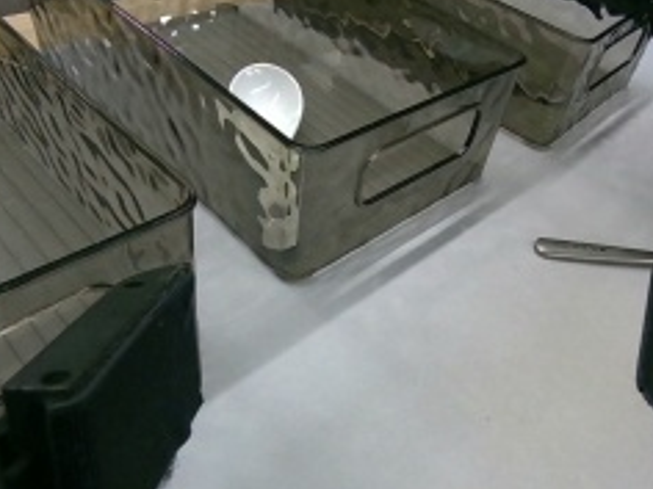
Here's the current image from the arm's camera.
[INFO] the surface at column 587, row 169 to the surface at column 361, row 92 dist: 0.156 m
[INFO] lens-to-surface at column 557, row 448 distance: 0.229 m
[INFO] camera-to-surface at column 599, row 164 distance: 0.376 m
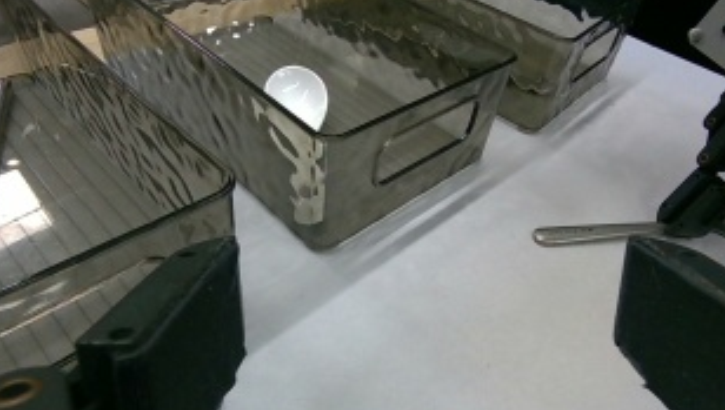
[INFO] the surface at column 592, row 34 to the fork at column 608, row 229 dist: 0.144 m
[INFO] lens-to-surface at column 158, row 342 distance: 0.067 m
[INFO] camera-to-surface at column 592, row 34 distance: 0.355 m
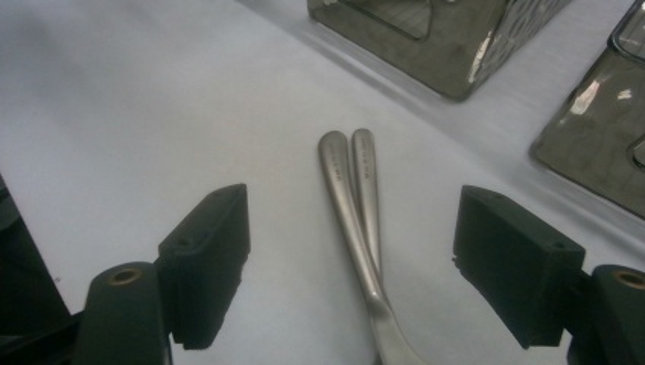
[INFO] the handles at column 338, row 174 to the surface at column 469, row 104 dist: 0.103 m
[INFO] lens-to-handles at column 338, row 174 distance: 0.192 m
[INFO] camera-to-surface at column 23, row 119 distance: 0.237 m
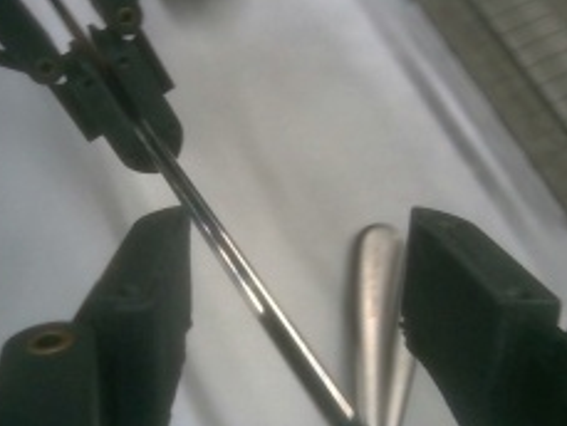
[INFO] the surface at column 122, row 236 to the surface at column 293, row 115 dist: 0.090 m
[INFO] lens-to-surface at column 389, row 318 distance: 0.211 m
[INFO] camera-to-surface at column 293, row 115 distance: 0.239 m
